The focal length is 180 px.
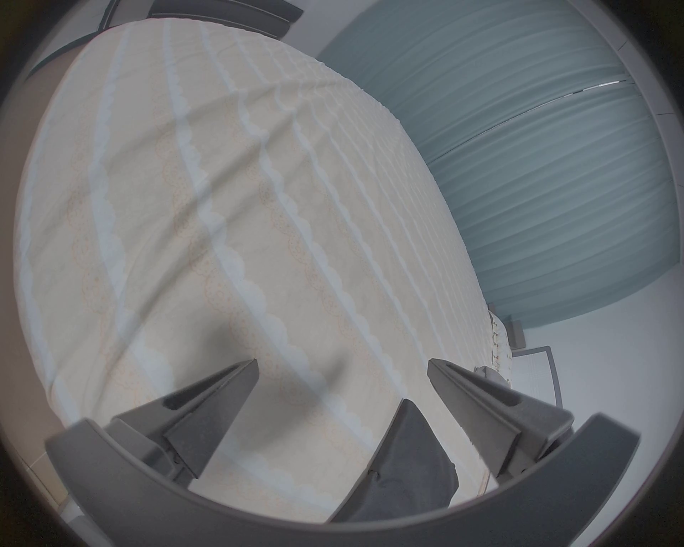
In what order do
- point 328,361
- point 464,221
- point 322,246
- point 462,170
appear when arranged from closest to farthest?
1. point 328,361
2. point 322,246
3. point 462,170
4. point 464,221

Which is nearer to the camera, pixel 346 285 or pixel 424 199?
pixel 346 285

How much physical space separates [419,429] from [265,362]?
233 millimetres

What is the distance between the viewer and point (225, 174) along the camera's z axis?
0.127 m

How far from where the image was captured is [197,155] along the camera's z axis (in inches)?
4.38

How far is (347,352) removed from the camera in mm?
168

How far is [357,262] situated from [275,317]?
0.389 ft

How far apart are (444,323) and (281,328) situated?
364 millimetres

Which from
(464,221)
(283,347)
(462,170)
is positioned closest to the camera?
(283,347)

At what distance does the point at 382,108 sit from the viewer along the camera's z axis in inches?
30.09

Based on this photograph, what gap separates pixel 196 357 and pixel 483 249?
67.66 inches

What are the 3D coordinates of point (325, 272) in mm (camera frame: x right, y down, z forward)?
(-16, -1, 178)

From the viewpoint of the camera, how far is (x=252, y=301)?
123mm

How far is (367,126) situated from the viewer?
1.383 feet

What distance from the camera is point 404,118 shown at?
1158 millimetres

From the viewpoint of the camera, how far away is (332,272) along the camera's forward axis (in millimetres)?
185

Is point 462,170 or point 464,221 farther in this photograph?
point 464,221

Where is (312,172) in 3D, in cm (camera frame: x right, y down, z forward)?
(-3.5, -12.3, 20.6)

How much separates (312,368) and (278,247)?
0.341 feet

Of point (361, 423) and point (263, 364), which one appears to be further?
point (361, 423)

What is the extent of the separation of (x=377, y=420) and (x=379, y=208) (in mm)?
302

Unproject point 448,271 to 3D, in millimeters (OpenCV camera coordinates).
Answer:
(324, -7, 512)

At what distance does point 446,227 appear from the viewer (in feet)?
2.343
